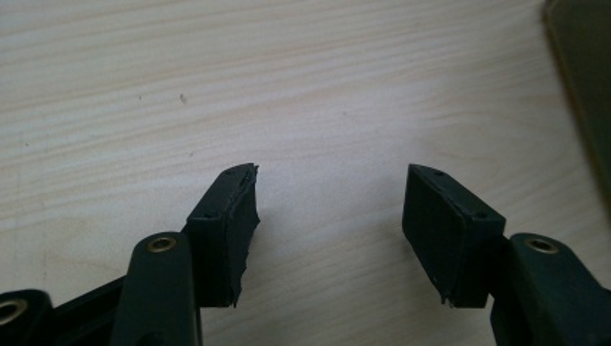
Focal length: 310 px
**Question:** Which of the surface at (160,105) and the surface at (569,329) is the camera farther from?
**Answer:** Farther: the surface at (160,105)

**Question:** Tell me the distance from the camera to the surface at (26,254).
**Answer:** 10.7 centimeters from the camera.

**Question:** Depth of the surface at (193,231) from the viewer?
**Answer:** That's 6.9 centimeters.

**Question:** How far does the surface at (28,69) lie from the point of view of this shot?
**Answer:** Approximately 14.4 centimeters.

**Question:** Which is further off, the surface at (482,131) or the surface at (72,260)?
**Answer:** The surface at (482,131) is the more distant one.

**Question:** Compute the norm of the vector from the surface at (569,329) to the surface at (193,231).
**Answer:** It comes to 6.9 centimeters.

